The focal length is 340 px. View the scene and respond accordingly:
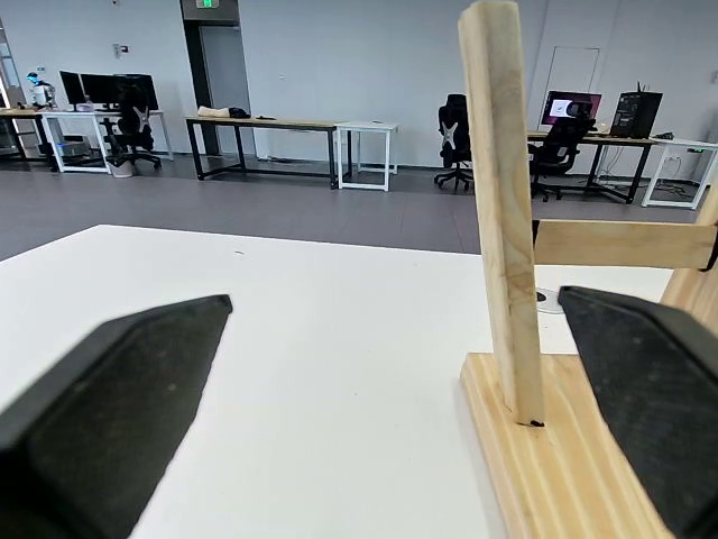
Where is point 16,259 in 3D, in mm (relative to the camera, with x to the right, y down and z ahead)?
(-482, -35, 445)

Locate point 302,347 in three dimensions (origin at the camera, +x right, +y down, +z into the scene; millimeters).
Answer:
(-73, 58, 318)

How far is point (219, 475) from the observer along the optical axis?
0.20 m

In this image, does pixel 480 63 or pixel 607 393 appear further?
pixel 480 63

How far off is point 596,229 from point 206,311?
23.0cm

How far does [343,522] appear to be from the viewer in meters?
0.19

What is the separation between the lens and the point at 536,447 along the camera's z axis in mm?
208

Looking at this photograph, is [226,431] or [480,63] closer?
[480,63]

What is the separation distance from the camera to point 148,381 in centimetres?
6.3

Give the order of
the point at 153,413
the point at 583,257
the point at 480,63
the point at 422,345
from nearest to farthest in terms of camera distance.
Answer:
the point at 153,413 < the point at 480,63 < the point at 583,257 < the point at 422,345

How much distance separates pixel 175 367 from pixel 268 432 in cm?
18.5

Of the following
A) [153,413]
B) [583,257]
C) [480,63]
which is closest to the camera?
[153,413]

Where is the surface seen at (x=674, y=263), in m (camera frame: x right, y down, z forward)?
(0.197, -0.015, 0.227)

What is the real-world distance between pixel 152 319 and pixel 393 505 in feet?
0.61

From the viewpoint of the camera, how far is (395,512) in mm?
193

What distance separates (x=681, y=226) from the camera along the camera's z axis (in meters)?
0.22

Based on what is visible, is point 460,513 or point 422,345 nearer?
point 460,513

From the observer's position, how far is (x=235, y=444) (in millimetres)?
223

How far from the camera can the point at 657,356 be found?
0.06 metres

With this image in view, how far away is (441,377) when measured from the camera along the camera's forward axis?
29.3 centimetres

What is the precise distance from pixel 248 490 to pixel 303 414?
59mm

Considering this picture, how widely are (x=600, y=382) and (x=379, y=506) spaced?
16.3 cm

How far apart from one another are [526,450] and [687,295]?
0.17 metres
